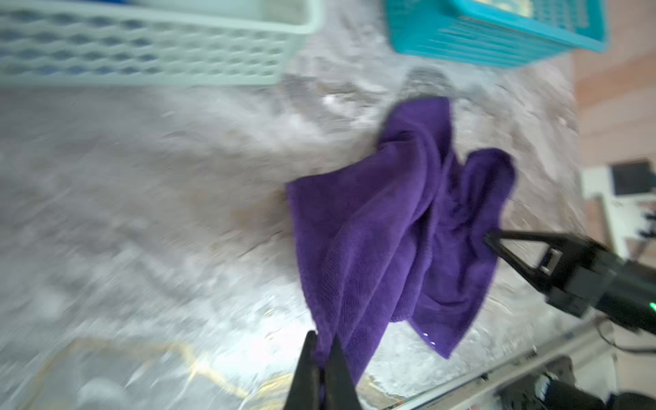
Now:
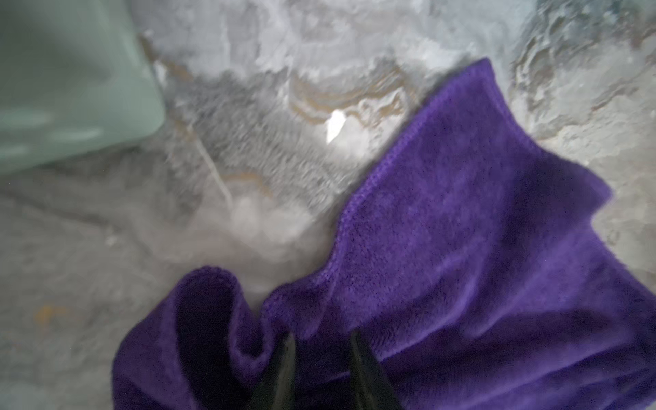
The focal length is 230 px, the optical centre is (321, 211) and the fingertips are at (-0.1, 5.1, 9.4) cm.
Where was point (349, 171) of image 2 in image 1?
[335, 116]
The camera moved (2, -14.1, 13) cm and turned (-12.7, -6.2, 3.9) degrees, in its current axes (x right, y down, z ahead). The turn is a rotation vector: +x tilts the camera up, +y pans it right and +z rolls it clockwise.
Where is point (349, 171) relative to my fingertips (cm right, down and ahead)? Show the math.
In image 1: (335, 116)
Lens distortion: small, but non-square pixels can throw off triangulation
Estimated depth ~ 9.8 cm
Right of the camera = (x - centre x) * depth / focal length = (349 - 321) * 9.8 / 230 = 1.2 cm
Down from the camera = (y - centre y) * depth / focal length = (171 - 211) * 9.8 / 230 = -1.7 cm
From the fingertips = (right, down, depth) - fingertips = (1.2, -1.7, 9.8) - (-0.1, 5.1, 9.4) = (1.3, -6.8, 0.4) cm
Is that point where the fingertips would close? no
